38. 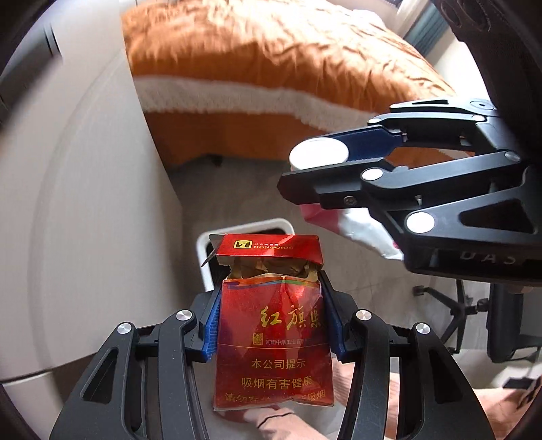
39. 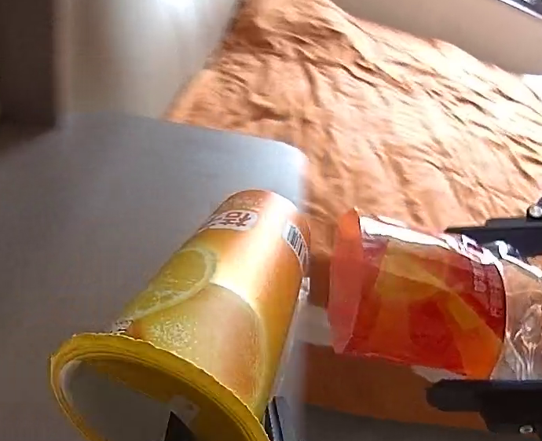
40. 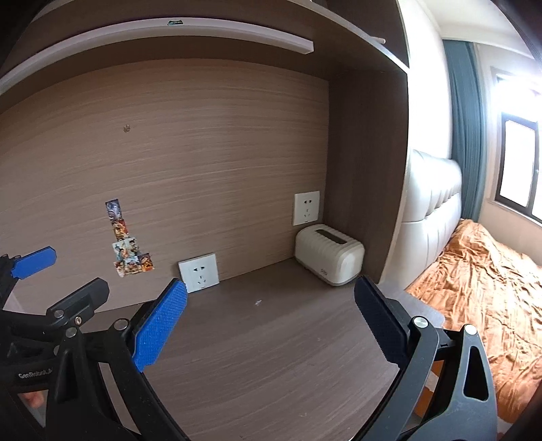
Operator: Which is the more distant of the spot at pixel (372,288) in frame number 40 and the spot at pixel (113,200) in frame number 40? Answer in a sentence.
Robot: Depth comparison of the spot at pixel (372,288) in frame number 40 and the spot at pixel (113,200) in frame number 40: the farther is the spot at pixel (113,200) in frame number 40.
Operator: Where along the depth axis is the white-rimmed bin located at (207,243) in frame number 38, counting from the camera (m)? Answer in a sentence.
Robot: The picture puts the white-rimmed bin located at (207,243) in frame number 38 at a depth of 0.416 meters.
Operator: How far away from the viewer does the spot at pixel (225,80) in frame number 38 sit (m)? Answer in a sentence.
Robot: The spot at pixel (225,80) in frame number 38 sits 0.360 meters from the camera.
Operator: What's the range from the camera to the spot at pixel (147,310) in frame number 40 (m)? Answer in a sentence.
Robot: The camera is separated from the spot at pixel (147,310) in frame number 40 by 0.075 meters.
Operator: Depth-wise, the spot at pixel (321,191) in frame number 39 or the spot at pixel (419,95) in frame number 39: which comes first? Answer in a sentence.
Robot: In the comparison between the spot at pixel (321,191) in frame number 39 and the spot at pixel (419,95) in frame number 39, the closer to the camera is the spot at pixel (321,191) in frame number 39.
